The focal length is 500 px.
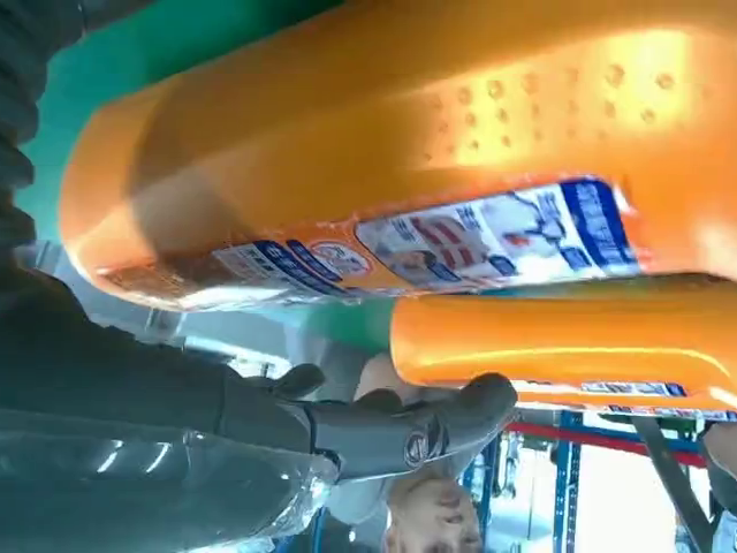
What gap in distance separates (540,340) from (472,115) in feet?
0.704

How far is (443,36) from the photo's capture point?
0.280 ft

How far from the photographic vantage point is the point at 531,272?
107 mm

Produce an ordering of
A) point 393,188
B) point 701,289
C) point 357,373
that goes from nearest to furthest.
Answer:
point 393,188 < point 701,289 < point 357,373

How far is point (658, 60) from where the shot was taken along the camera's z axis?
69 mm

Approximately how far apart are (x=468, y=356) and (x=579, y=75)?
0.249 m

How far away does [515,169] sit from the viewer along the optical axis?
0.275 feet

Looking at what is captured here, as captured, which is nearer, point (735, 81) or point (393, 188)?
point (735, 81)

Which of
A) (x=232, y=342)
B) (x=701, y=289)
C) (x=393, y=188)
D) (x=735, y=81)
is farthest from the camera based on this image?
(x=232, y=342)

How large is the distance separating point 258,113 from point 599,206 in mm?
74

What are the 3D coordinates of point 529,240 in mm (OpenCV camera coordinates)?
(31, -7, 96)

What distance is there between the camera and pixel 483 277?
4.46 inches

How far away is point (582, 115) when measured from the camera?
0.075m

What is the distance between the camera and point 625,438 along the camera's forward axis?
2398 mm

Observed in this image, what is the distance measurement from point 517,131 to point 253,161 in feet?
0.196

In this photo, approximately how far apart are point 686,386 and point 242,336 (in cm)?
133.7

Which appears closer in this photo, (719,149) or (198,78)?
(719,149)

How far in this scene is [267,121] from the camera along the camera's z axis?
109 mm

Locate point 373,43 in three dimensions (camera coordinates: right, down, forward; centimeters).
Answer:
(0.1, -4.5, 9.5)

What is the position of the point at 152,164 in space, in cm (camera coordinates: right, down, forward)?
(-5.9, -3.0, 13.6)

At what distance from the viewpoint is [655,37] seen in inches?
2.66

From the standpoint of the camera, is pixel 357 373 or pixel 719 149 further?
pixel 357 373

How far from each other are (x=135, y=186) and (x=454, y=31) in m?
0.099
